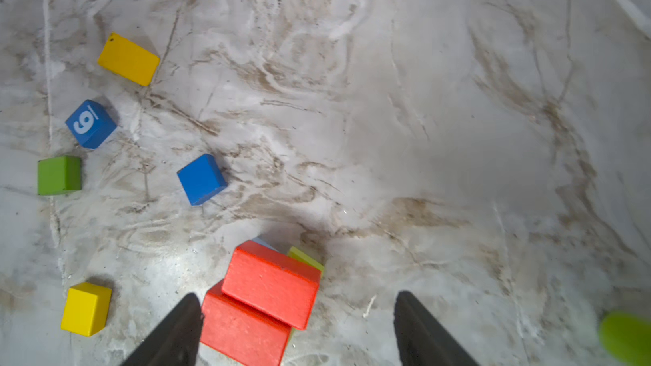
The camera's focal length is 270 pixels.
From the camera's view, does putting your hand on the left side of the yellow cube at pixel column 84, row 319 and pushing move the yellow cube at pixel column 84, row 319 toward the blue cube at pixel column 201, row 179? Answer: Yes
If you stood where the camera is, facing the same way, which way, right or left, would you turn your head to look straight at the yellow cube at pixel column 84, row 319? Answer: Left
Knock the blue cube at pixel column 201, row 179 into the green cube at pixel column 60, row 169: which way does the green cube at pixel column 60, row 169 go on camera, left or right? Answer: Left
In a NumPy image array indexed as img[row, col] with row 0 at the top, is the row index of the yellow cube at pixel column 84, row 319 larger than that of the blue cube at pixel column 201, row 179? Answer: Yes
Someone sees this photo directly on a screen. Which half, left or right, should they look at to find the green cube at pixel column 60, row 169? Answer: Left
